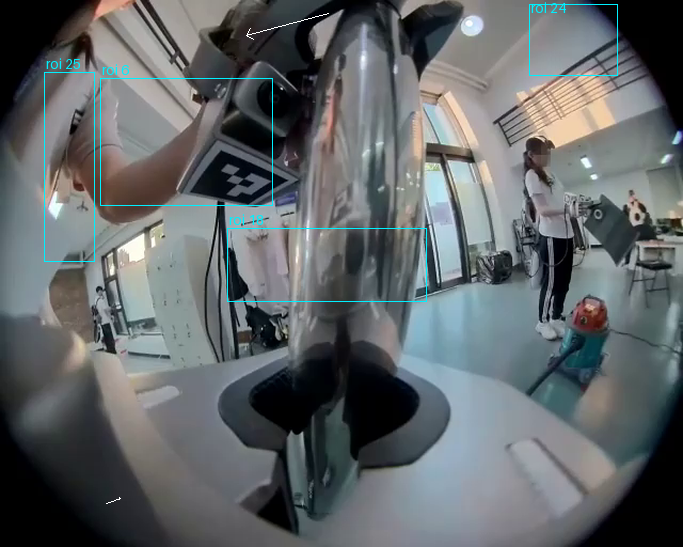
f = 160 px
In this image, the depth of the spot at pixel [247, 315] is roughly 168 cm.
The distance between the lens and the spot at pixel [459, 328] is 134 cm.
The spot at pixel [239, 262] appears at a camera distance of 159 cm.
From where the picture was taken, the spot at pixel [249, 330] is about 204 cm away.
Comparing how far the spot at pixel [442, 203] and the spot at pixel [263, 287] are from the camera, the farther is the spot at pixel [442, 203].
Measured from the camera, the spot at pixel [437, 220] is 248 cm away.
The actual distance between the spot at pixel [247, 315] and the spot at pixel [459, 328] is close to 229 cm.
